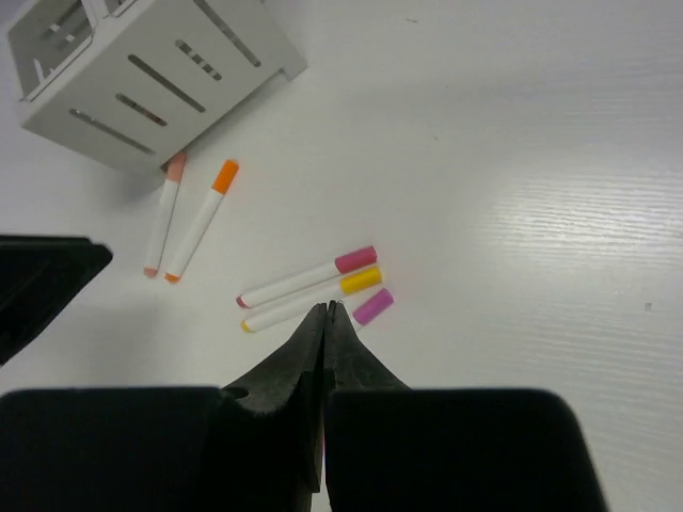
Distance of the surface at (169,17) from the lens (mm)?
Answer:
279
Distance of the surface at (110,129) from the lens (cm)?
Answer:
33.4
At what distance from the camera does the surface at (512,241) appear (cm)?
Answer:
28.1
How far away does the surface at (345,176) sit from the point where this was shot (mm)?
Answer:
337
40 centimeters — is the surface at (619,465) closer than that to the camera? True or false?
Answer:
True.
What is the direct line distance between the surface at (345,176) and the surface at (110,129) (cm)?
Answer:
19.2
